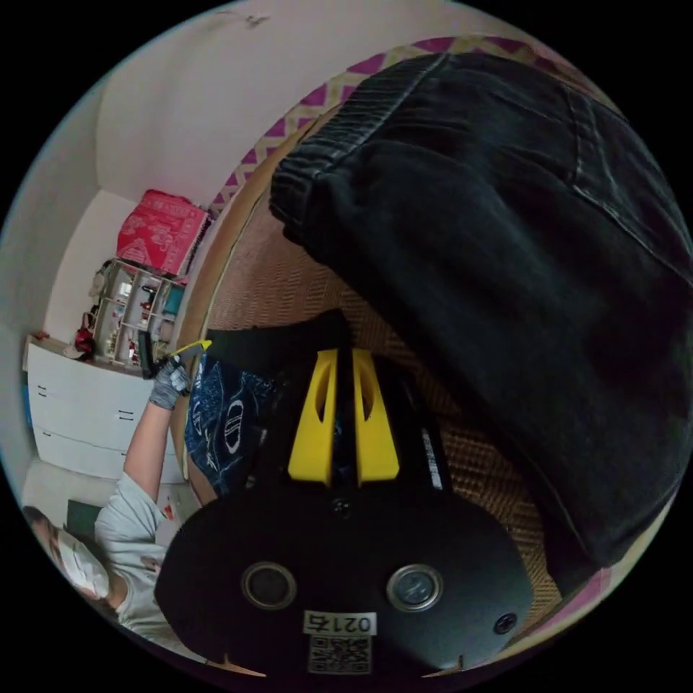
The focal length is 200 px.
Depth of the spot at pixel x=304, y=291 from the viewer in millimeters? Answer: It's 252 mm away.
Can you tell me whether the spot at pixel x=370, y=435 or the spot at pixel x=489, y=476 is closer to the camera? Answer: It looks like the spot at pixel x=370, y=435 is nearer.
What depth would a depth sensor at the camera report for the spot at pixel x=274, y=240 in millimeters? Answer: Around 372 mm.
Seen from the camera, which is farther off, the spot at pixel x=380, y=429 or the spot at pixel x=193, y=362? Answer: It's the spot at pixel x=193, y=362.
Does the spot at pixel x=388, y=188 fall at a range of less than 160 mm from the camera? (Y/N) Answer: Y
